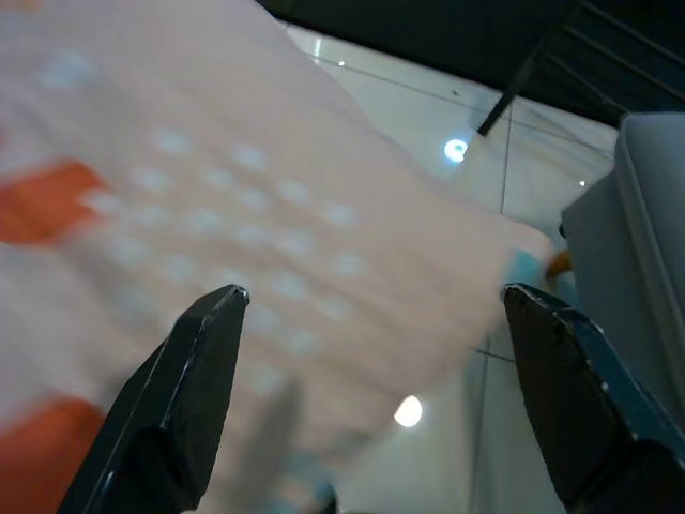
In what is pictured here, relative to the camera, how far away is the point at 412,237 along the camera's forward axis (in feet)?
0.75

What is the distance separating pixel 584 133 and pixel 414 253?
1009mm

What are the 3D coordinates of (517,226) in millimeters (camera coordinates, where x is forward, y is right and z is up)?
(255, 102, 16)

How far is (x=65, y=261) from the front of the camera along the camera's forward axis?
177 millimetres

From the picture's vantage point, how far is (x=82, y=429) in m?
0.15

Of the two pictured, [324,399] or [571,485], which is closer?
[571,485]

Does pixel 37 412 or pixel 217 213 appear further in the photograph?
pixel 217 213

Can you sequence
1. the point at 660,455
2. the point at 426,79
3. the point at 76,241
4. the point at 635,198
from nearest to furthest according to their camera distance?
the point at 660,455
the point at 76,241
the point at 635,198
the point at 426,79

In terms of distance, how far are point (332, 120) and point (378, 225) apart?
75 mm

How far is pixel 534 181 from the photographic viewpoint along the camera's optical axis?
936mm

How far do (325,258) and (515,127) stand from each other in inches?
36.97

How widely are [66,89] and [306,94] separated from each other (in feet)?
0.41

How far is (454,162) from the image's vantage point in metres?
0.93

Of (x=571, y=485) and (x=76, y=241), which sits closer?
(x=571, y=485)

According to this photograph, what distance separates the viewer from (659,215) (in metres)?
0.52

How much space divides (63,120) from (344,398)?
186 millimetres

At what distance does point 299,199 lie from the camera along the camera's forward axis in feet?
0.72

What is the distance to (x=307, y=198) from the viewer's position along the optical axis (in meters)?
0.22

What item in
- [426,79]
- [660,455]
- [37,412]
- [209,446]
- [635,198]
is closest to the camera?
[660,455]

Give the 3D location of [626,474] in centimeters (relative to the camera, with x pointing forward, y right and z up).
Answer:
(6.6, 4.3, -3.4)

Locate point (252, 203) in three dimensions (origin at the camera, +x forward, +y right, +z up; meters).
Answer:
(0.211, -0.044, 0.024)

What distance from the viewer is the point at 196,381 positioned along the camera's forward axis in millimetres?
77
